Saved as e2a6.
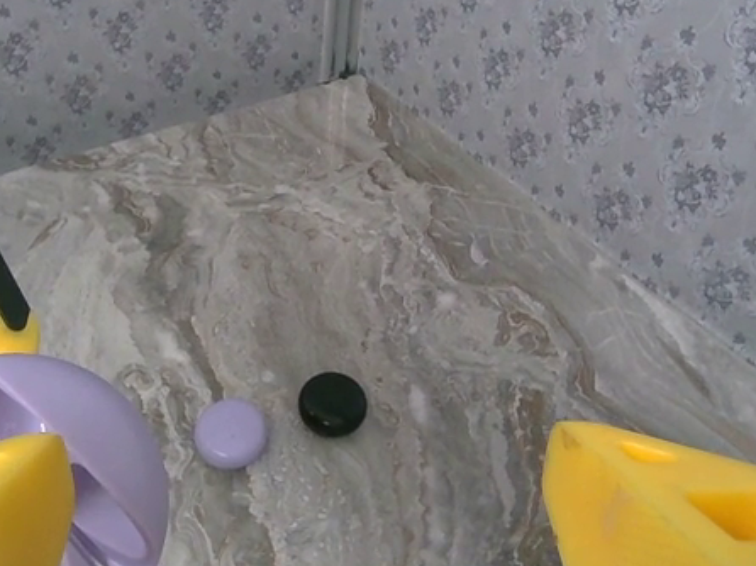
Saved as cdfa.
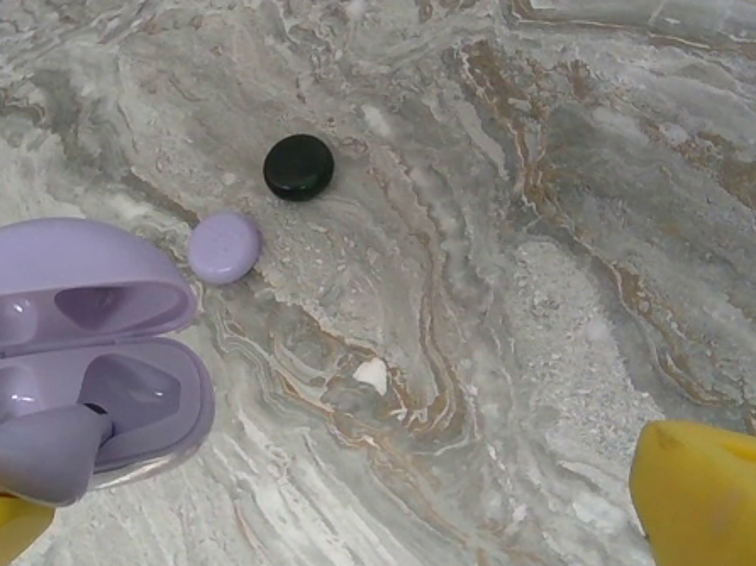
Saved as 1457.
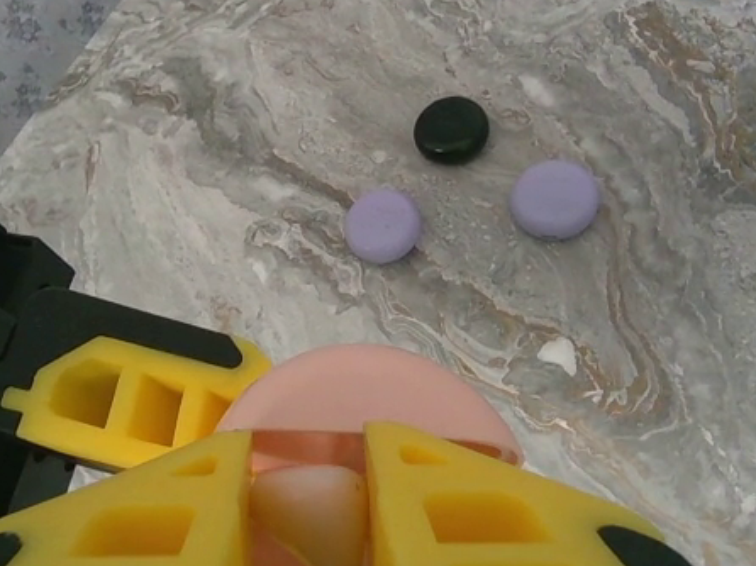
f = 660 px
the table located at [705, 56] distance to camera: 40.9 cm
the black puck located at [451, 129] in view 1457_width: 4.8 cm
